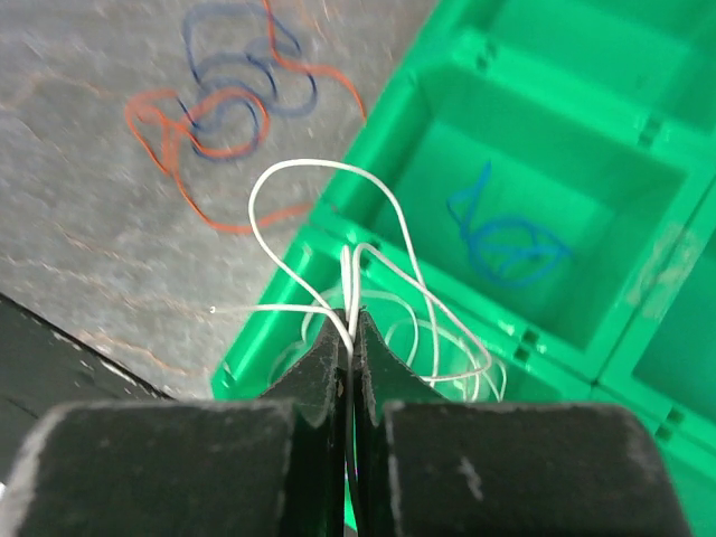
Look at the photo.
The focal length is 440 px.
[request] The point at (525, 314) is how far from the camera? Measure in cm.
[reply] 28.1
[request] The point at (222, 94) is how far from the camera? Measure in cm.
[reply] 33.5
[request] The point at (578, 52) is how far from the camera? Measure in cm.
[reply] 29.6
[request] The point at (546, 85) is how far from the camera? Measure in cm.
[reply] 21.9
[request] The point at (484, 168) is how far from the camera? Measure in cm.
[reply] 29.5
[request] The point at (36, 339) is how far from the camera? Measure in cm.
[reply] 33.5
